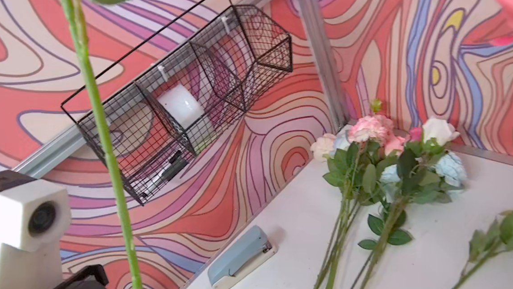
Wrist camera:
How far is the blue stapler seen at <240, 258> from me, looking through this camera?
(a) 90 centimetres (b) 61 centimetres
(b) 61 centimetres

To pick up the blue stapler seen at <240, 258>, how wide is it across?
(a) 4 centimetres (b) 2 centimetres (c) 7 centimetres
(c) 7 centimetres

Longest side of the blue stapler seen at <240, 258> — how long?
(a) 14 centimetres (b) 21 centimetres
(a) 14 centimetres

